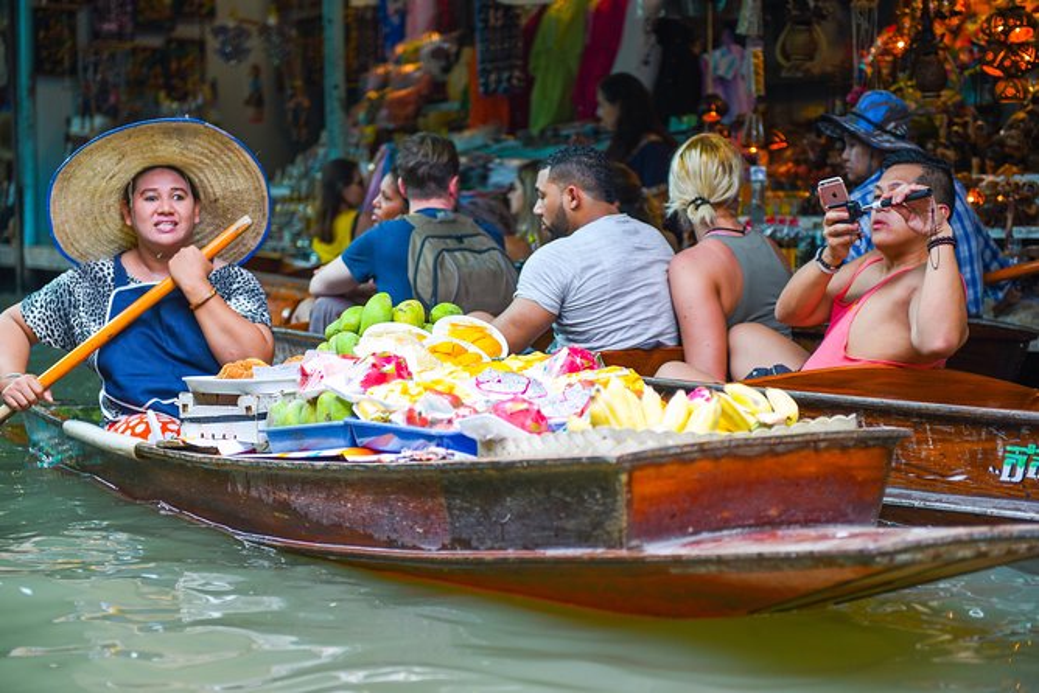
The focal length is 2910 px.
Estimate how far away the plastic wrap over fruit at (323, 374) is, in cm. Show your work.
Edge pixels: (298, 369), (354, 369)
Actual size ~ 15.6 cm
Apparent size = 354 - 298 = 56 px
Distance = focal length * actual size / apparent size = 2910 * 15.6 / 56 = 810.6 cm
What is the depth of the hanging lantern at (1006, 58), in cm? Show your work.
Edge pixels: (980, 61), (1038, 60)
Actual size ~ 29.4 cm
Apparent size = sqrt((1038 - 980)**2 + (61 - 60)**2) = 58 px
Distance = focal length * actual size / apparent size = 2910 * 29.4 / 58 = 1475.1 cm
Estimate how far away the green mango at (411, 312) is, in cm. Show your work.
Edge pixels: (393, 313), (425, 313)
Actual size ~ 10.6 cm
Apparent size = 425 - 393 = 32 px
Distance = focal length * actual size / apparent size = 2910 * 10.6 / 32 = 963.9 cm
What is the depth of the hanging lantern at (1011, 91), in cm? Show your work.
Edge pixels: (993, 90), (1028, 90)
Actual size ~ 17.7 cm
Apparent size = 1028 - 993 = 35 px
Distance = focal length * actual size / apparent size = 2910 * 17.7 / 35 = 1471.6 cm
